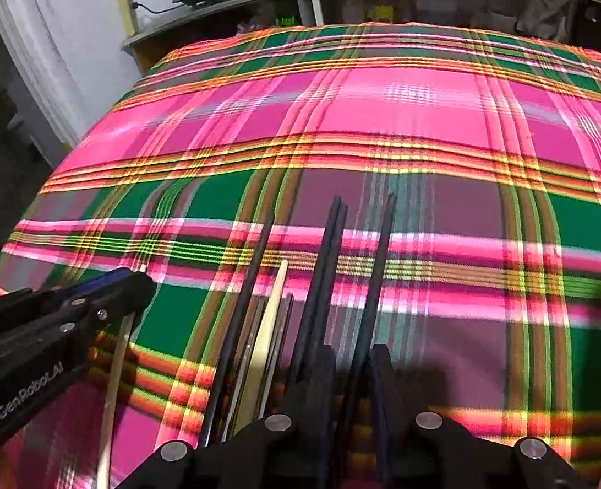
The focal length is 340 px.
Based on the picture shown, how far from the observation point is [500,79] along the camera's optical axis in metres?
0.222

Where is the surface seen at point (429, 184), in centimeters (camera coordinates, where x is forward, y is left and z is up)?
(16.2, -6.4, 3.1)

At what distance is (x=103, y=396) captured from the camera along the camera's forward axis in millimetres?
140

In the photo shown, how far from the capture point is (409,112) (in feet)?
0.662

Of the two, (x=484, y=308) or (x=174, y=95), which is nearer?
(x=484, y=308)

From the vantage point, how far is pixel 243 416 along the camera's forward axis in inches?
4.64

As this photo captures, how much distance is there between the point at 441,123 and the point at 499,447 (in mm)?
185

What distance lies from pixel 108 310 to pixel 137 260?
0.054 m

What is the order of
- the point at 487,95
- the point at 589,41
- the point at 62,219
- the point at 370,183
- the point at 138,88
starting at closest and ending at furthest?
the point at 370,183
the point at 487,95
the point at 62,219
the point at 138,88
the point at 589,41

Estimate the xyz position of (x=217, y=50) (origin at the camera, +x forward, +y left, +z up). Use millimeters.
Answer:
(415, 125, 272)

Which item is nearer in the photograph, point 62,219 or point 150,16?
point 62,219

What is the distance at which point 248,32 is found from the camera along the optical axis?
100.6cm

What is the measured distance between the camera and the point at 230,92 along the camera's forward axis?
0.956 feet

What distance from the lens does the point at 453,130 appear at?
7.23 inches

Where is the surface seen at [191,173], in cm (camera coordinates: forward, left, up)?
(22.0, 7.5, 4.9)

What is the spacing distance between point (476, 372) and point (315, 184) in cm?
12.2

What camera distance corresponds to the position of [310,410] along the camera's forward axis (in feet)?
0.269

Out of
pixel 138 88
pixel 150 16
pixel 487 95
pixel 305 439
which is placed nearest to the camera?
pixel 305 439

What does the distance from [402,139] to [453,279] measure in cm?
9.5

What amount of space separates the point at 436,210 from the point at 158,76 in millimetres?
444

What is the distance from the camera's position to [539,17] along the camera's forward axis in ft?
2.762

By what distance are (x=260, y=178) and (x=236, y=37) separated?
370mm

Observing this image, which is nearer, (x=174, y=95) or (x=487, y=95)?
(x=487, y=95)
